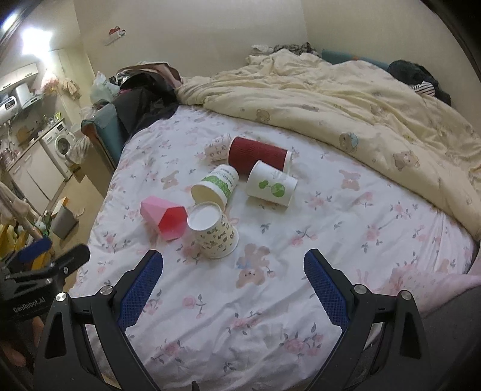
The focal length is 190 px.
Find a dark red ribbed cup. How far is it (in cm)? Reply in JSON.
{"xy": [244, 151], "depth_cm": 37.8}
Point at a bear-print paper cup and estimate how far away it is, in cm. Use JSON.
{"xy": [216, 236], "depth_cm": 26.3}
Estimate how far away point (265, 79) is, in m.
0.767
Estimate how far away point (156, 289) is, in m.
0.257
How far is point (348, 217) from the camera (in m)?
0.280
